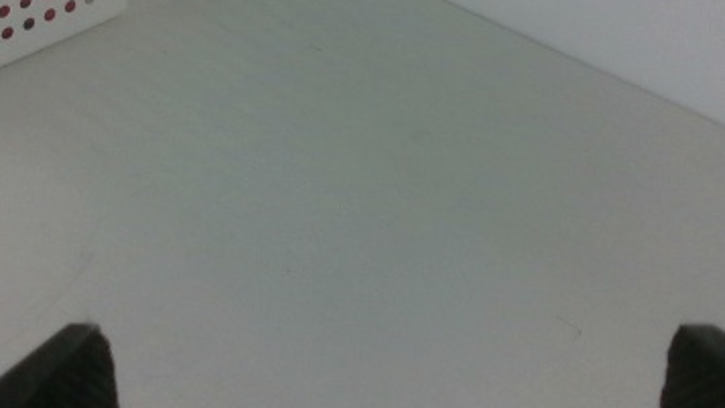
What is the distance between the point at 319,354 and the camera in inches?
16.77

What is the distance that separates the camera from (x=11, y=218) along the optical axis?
0.48 m

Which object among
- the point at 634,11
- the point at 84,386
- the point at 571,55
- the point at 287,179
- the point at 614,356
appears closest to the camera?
the point at 84,386

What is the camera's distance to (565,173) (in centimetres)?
53.8

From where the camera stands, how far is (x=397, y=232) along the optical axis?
1.608 ft

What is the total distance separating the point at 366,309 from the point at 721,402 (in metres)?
0.35

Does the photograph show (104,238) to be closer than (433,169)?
Yes

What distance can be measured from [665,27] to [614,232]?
0.15m

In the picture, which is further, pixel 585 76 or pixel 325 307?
pixel 585 76

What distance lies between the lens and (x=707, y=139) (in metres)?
0.57

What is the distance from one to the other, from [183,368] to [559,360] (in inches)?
6.77

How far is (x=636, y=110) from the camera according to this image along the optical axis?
59.3 centimetres

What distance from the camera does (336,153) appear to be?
0.54m

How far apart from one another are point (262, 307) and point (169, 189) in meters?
0.10

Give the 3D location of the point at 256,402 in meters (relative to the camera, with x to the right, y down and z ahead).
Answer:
(-0.046, 0.086, 0.403)

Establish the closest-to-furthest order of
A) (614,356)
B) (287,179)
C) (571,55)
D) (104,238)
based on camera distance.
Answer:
(614,356), (104,238), (287,179), (571,55)

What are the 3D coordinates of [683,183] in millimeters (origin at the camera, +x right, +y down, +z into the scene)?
(185, -12, 540)

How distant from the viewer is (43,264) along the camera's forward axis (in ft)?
1.49

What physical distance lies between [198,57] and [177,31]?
3.7 cm

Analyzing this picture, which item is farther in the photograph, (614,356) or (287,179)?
(287,179)

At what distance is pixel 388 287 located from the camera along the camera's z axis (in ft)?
1.51

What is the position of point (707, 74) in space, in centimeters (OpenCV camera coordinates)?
(21.3, -8.1, 57.3)

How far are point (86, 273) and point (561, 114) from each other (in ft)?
1.01
